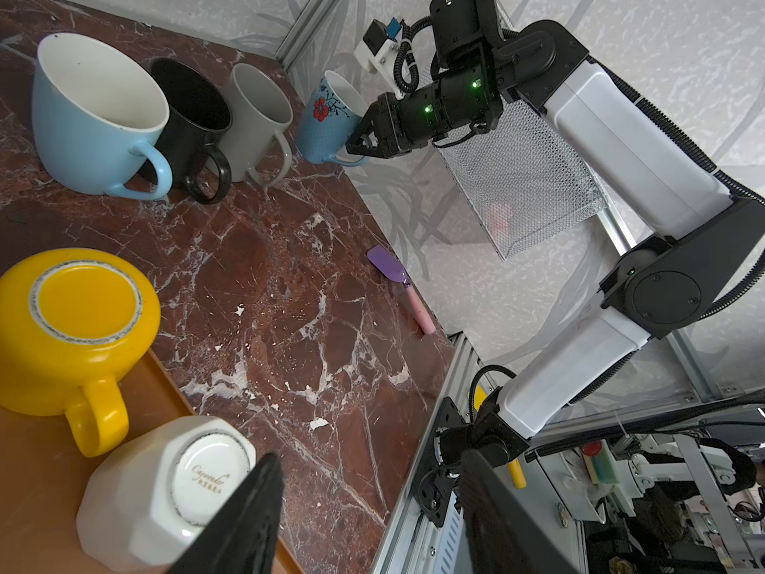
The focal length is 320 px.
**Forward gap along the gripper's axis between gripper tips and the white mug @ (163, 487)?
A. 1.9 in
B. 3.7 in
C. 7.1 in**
A. 1.9 in

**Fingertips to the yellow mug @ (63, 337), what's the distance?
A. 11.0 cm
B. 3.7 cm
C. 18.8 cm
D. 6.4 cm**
C. 18.8 cm

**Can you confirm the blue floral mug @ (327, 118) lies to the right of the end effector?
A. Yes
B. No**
B. No

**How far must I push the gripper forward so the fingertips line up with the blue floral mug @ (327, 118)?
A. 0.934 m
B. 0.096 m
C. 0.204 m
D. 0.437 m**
D. 0.437 m

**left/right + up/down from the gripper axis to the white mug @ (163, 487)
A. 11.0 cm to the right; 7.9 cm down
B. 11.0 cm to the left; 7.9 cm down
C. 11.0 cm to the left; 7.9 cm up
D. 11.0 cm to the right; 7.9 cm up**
B. 11.0 cm to the left; 7.9 cm down

